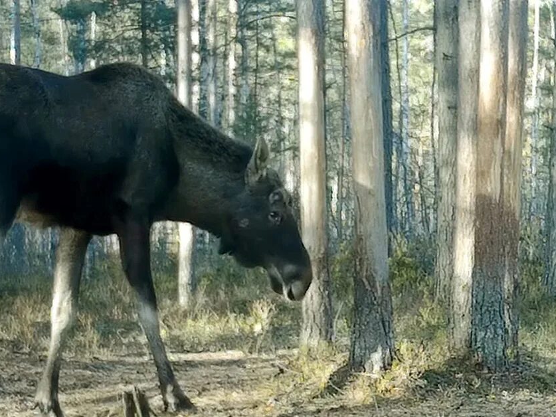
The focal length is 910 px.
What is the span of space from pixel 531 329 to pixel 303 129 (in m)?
4.60

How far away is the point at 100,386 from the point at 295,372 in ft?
6.18

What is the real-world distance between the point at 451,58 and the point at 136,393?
380 inches

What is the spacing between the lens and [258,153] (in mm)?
7626

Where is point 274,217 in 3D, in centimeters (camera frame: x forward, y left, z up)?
(775, 3, -8)

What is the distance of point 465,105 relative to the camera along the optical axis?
841cm

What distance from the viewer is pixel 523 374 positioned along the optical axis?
7.91 m

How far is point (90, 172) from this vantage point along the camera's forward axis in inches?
272

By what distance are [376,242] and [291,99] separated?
34.1 meters

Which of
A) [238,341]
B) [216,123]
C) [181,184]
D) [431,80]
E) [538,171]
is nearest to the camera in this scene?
[181,184]

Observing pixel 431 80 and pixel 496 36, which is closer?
pixel 496 36

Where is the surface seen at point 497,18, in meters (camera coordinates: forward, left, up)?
(7.89, -1.88, 1.63)

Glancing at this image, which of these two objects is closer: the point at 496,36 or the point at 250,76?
the point at 496,36

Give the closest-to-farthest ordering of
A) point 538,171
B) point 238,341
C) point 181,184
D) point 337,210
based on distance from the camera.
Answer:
point 181,184 < point 238,341 < point 337,210 < point 538,171

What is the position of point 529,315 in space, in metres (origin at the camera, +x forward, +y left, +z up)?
(12.82, -3.50, -1.50)

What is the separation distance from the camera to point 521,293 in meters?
14.3

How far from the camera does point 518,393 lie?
761 cm

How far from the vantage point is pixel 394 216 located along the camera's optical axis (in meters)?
23.4

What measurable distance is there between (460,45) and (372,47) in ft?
3.68

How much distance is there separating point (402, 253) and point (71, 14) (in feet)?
42.8

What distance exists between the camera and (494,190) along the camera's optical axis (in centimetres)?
784

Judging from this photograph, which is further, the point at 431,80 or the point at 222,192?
the point at 431,80

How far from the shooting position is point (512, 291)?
8079 mm
